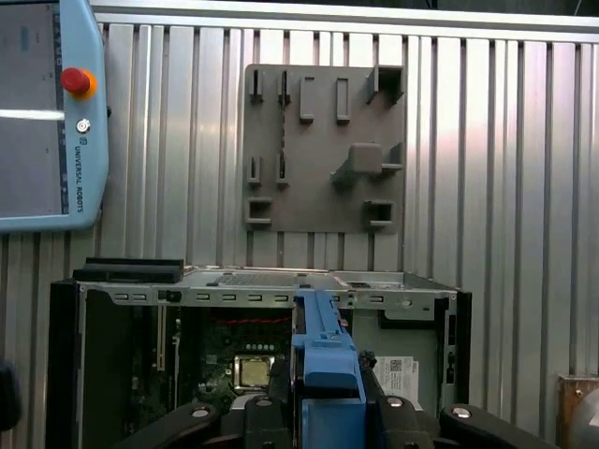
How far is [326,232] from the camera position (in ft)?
1.588

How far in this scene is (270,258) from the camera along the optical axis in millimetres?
479

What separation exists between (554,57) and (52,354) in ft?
2.214

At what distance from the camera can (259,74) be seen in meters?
0.455

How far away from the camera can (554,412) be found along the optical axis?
490 millimetres

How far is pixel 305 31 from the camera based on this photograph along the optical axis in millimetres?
488

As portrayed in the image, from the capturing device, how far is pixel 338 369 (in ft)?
0.400

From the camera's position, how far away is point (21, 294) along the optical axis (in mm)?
475

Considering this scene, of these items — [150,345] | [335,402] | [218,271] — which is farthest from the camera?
[150,345]

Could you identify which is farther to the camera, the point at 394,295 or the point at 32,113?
the point at 32,113

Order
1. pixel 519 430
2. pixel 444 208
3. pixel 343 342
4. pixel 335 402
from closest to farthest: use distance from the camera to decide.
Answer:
1. pixel 519 430
2. pixel 335 402
3. pixel 343 342
4. pixel 444 208

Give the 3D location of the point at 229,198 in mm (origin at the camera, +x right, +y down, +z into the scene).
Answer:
(-91, -39, 481)

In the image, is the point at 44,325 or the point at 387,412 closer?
the point at 387,412

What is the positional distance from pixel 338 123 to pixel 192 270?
259 mm

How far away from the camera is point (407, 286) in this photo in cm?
44.4

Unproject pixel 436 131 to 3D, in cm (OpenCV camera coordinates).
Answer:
(18.3, -13.0, 49.2)

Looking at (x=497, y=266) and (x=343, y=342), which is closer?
(x=343, y=342)

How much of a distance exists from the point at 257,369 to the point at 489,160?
409 mm

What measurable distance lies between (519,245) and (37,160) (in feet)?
2.046

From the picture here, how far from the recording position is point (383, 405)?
0.351ft

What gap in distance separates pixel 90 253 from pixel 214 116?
0.241 metres

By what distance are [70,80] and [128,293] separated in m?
0.275

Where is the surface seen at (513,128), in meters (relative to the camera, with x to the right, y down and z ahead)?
(0.288, -0.135, 0.494)
